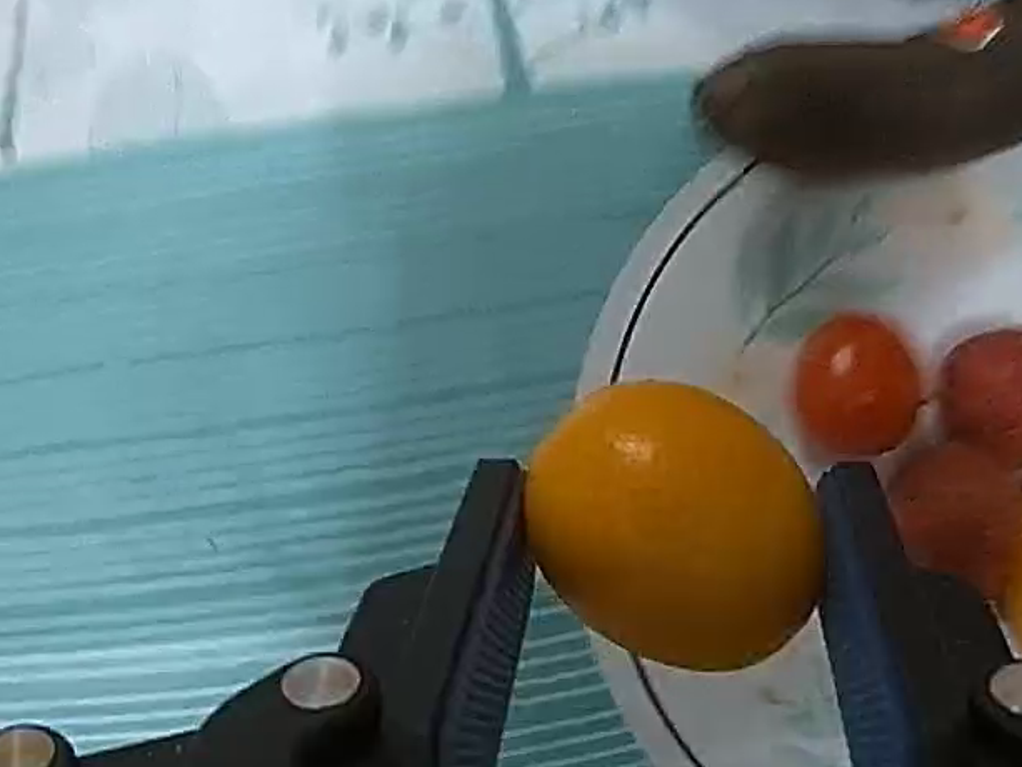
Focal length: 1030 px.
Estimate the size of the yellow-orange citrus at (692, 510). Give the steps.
True span: about 2.8 cm
Endpoints: (591, 625), (764, 429)
Apparent span = sqrt((764 - 591)^2 + (625 - 429)^2) = 261 px
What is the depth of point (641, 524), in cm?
9.8
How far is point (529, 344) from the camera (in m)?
0.211
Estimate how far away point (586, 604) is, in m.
0.104
